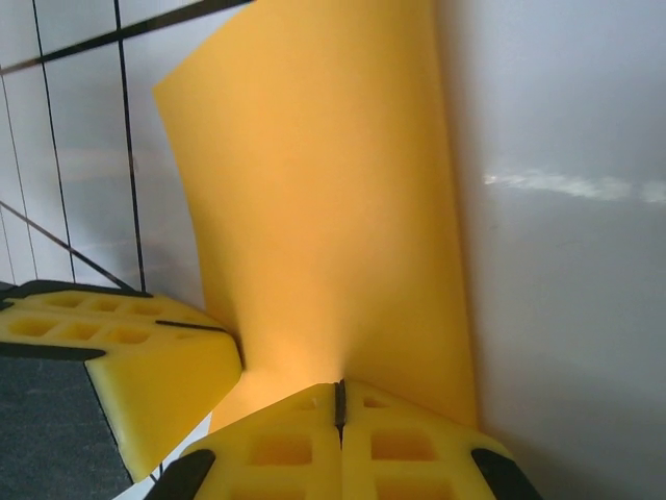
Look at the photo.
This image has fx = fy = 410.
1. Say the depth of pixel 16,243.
approximately 346mm
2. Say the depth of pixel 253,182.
approximately 103mm
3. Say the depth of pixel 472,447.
approximately 63mm
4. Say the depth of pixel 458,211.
approximately 69mm
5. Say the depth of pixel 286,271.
approximately 102mm
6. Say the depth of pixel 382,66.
approximately 72mm
